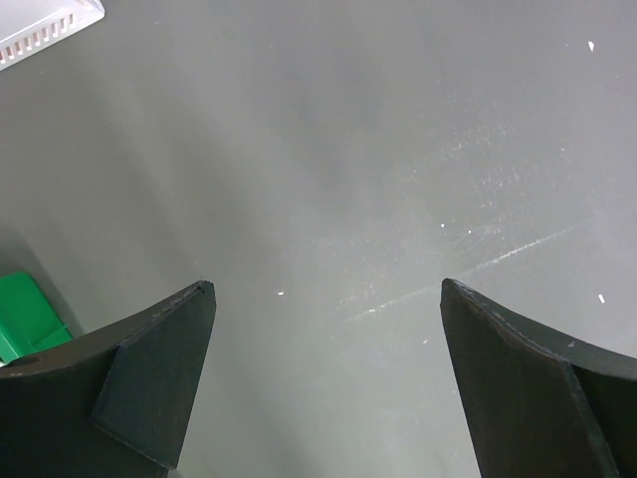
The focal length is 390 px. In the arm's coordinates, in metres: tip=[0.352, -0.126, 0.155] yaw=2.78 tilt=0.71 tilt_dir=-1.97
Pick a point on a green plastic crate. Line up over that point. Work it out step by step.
Green plastic crate: at (32, 328)
Where the gripper would land: (322, 235)
Gap right in the image ≈ -0.193 m
Gap up in the image ≈ -0.055 m
Image right, in the arm's axes = (cos(yaw), sin(yaw)) = (cos(2.78), sin(2.78)) = (-0.935, 0.354)
Image up, in the arm's axes = (-sin(yaw), cos(yaw)) = (-0.354, -0.935)
Move = gap right · image right + gap up · image up = -0.193 · (-0.935, 0.354) + (-0.055) · (-0.354, -0.935) = (0.200, -0.017) m
Goal = tip + move = (0.352, -0.126) + (0.200, -0.017) = (0.552, -0.143) m
Distance to move = √(0.200² + (-0.017)²) = 0.201 m
Already lined up (within 0.02 m)? 0.201 ≥ 0.02, so no
